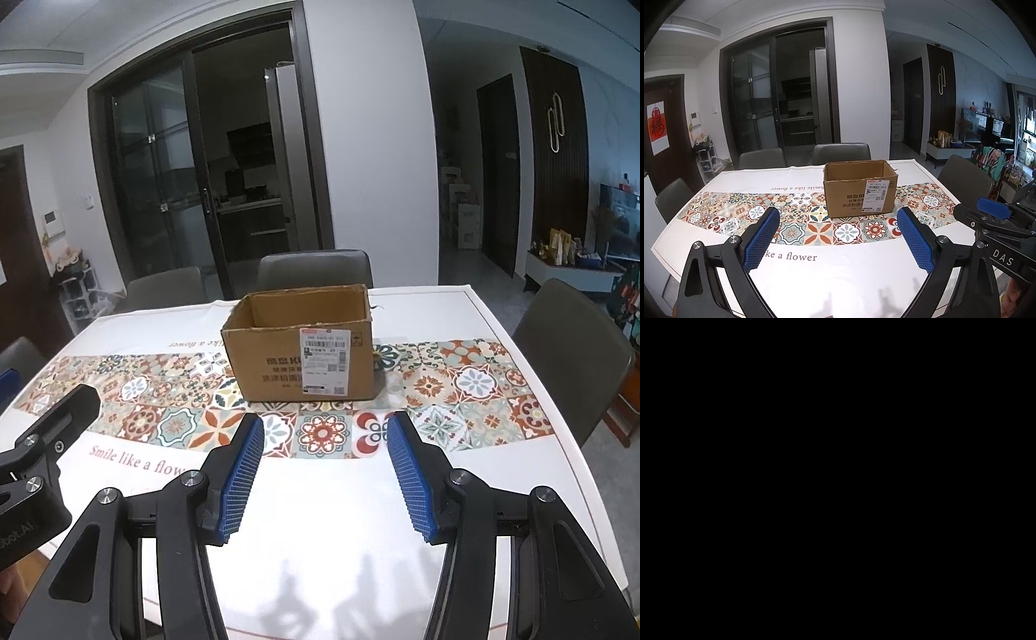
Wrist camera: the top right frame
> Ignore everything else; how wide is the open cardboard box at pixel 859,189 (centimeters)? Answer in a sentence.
Measured across, the open cardboard box at pixel 859,189 comes to 23.1 cm.
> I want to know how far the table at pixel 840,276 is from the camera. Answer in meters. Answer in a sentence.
The distance from the camera to the table at pixel 840,276 is 0.305 m.
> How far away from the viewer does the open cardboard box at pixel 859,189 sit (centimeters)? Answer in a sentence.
Looking through the camera, the open cardboard box at pixel 859,189 is about 45.8 cm away.
